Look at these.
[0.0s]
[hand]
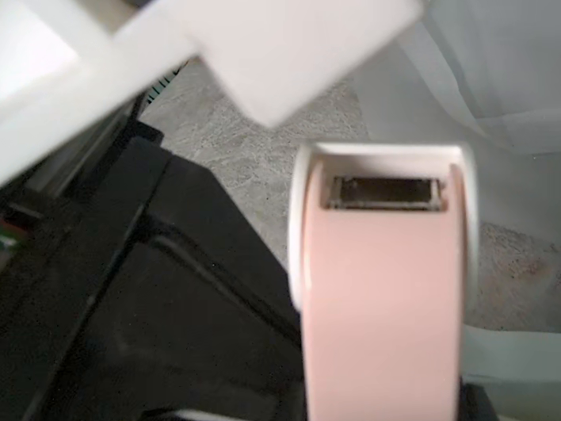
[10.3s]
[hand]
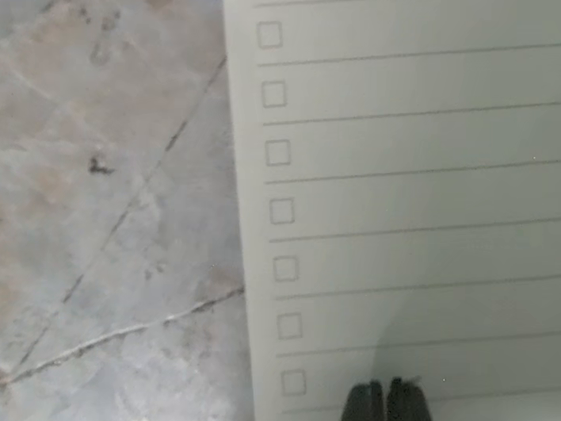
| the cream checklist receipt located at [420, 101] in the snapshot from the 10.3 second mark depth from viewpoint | 3.6 inches |
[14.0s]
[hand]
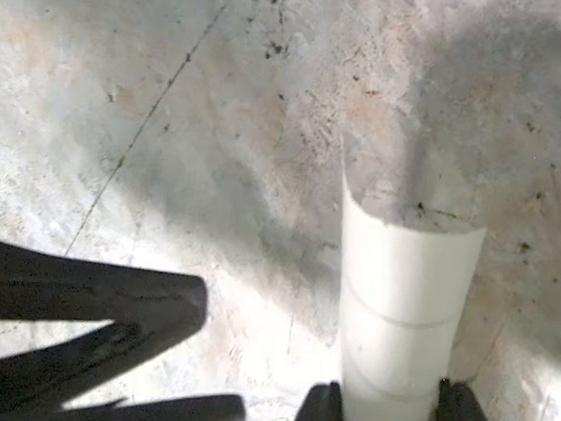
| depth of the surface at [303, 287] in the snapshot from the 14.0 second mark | 5.7 inches |
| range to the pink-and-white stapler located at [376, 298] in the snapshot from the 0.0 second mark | 3.1 inches |
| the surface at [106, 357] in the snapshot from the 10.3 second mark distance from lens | 4.2 inches |
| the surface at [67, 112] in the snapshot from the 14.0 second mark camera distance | 7.6 inches |
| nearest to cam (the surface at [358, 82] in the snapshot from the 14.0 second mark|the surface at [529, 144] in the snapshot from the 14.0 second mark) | the surface at [529, 144] in the snapshot from the 14.0 second mark |
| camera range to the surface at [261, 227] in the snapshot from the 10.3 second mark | 3.9 inches |
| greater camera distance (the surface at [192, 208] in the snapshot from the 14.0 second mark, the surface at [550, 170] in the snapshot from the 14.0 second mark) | the surface at [192, 208] in the snapshot from the 14.0 second mark |
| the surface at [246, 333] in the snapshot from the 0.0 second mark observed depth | 4.5 inches |
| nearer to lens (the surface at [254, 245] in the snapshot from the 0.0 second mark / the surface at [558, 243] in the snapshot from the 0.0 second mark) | the surface at [254, 245] in the snapshot from the 0.0 second mark |
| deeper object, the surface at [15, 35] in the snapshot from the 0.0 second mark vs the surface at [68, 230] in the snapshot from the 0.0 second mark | the surface at [68, 230] in the snapshot from the 0.0 second mark |
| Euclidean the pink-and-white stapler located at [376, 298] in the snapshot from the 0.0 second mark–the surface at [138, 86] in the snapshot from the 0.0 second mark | 1.7 inches |
